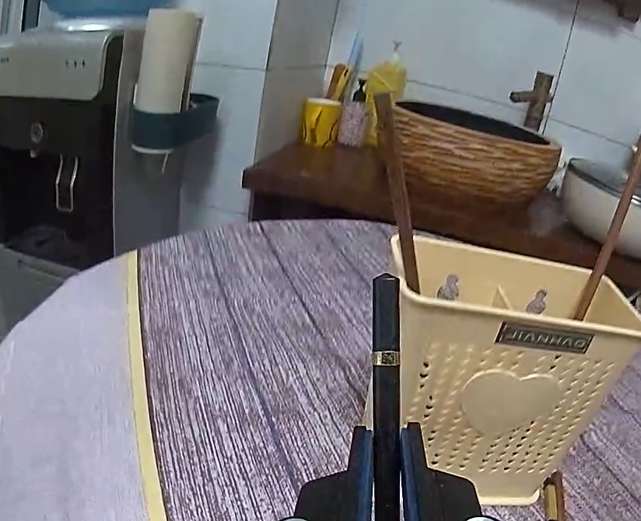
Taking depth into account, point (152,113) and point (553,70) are 93.7 cm apart.
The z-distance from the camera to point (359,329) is 44.6 cm.
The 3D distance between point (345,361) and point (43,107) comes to 65.8 cm.
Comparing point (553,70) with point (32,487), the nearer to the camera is point (32,487).
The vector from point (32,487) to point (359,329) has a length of 31.5 cm.
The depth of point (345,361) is 39.8 cm.
